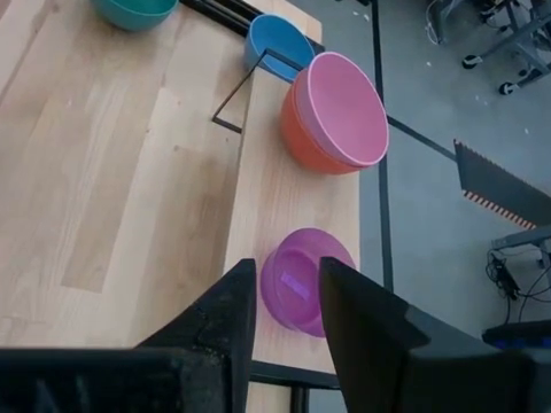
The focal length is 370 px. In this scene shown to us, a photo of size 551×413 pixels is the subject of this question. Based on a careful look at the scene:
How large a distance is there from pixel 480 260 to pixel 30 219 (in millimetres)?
2628

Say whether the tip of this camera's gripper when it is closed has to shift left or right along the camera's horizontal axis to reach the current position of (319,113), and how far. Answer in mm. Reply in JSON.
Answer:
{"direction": "right", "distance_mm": 57}

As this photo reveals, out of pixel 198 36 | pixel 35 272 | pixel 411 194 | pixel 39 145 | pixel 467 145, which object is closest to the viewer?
pixel 35 272

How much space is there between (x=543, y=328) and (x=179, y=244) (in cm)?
221.6

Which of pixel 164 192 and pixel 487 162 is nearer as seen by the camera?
pixel 164 192

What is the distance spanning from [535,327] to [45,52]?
246.3 centimetres

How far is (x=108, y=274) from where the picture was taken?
1.526ft

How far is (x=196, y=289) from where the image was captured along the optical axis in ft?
1.724

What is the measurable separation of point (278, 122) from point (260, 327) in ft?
0.906

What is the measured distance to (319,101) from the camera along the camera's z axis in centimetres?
51.4

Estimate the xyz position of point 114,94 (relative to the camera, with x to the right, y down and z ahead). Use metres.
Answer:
(-0.250, -0.173, 0.556)

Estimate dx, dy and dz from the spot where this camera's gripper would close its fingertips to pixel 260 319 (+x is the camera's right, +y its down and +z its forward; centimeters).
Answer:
(-2.0, 10.3, 29.1)

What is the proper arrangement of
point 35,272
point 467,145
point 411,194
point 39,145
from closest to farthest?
point 35,272 < point 39,145 < point 411,194 < point 467,145

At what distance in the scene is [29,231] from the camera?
430 mm

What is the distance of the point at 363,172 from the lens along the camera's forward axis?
2.160 meters

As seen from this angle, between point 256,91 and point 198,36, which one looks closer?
point 256,91

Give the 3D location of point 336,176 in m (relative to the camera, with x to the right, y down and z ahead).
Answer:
(0.087, -0.044, 0.544)

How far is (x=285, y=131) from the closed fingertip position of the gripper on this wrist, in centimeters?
38.4

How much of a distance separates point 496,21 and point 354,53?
95.22 inches

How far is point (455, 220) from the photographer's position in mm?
2477

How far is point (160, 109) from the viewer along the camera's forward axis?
1.944 ft

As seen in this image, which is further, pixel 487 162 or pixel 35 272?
pixel 487 162

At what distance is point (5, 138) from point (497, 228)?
2.980m

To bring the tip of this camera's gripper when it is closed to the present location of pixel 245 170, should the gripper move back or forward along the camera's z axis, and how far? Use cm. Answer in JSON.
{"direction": "forward", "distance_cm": 34.9}

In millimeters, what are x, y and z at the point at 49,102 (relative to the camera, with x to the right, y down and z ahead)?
(-317, -146, 496)

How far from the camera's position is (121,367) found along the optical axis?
34 mm

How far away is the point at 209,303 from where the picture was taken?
74mm
